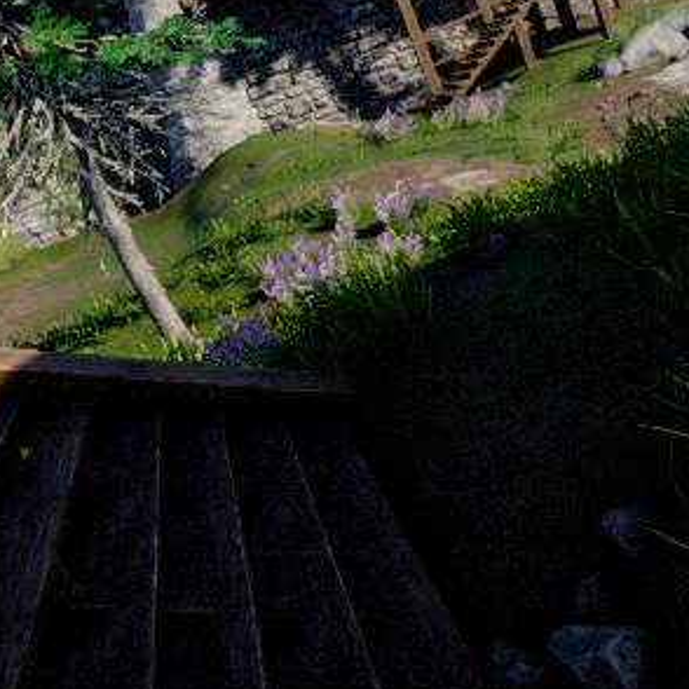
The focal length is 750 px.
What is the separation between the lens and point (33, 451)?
4073mm

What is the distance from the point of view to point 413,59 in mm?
23987

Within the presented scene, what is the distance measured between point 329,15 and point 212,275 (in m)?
15.8

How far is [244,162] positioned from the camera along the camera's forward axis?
2105 cm

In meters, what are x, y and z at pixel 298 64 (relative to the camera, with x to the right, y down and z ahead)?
(-1.53, -9.38, 23.93)

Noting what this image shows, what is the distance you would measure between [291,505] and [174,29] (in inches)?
185

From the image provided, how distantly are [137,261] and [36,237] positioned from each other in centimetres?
2054

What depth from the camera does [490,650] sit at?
9.87ft

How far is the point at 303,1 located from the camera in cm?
2368

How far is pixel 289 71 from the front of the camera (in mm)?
23997

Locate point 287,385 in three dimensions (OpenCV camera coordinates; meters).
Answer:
(-0.39, 0.24, 4.92)

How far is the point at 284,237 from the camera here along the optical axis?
12.1m

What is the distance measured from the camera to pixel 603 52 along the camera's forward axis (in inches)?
741

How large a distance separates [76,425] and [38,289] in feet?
62.5

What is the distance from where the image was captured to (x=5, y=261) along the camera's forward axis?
1004 inches

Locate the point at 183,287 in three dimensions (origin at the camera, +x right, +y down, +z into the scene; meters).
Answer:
(-2.57, -0.94, 11.65)

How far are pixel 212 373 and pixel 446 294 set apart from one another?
1830mm
